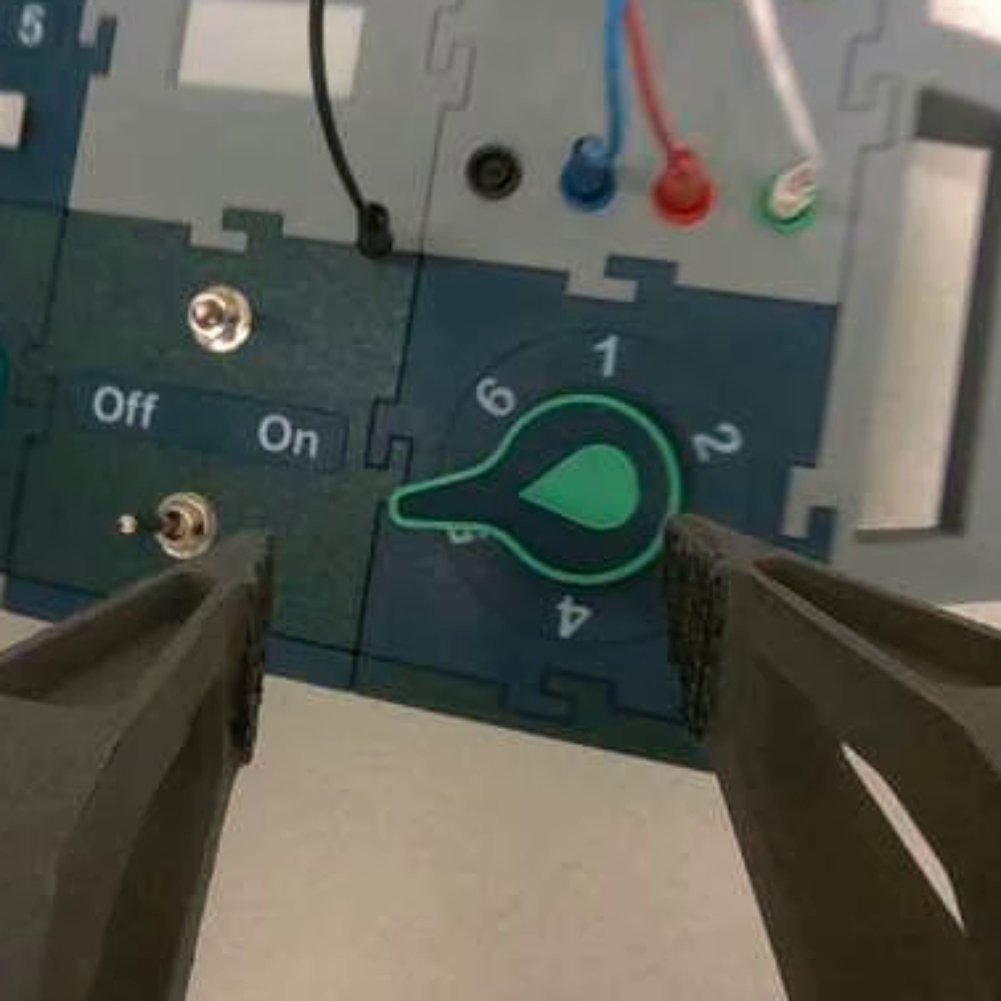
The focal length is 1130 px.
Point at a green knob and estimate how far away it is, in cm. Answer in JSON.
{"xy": [562, 485], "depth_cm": 24.5}
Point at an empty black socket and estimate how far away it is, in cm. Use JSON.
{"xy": [499, 168], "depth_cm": 27.3}
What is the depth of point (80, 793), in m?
0.074
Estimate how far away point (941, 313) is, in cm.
29.9
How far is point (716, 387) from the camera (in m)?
0.259
